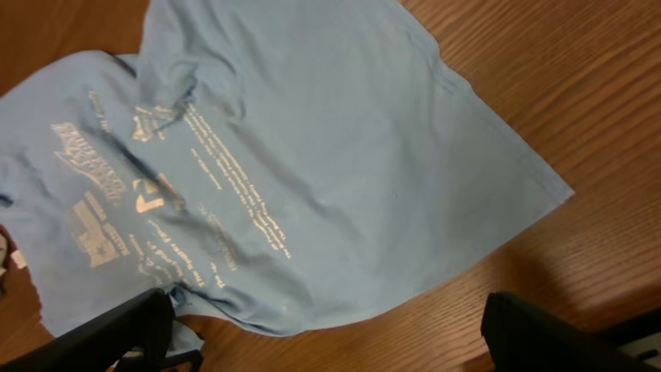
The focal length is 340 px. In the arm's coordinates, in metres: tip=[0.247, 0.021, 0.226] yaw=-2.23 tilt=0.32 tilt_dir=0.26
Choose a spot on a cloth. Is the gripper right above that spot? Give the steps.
Cloth: at (266, 165)
Going straight down, the gripper lands at: (393, 165)
Error right in the picture ≈ -0.132 m
Error up in the picture ≈ -0.007 m
Picture right, in the arm's axes = (cos(yaw), sin(yaw)) = (cos(-2.23), sin(-2.23)) = (-0.612, -0.790)
Picture up, in the arm's axes = (-sin(yaw), cos(yaw)) = (0.790, -0.612)
Move = error right × picture right + error up × picture up = -0.132 × (-0.612, -0.790) + (-0.007) × (0.790, -0.612) = (0.075, 0.109) m
Goal = tip + move = (0.247, 0.021) + (0.075, 0.109) = (0.322, 0.130) m
Distance to move = √(0.075² + 0.109²) = 0.132 m
Lined up (within 0.02 m)? 0.132 ≥ 0.02, so no
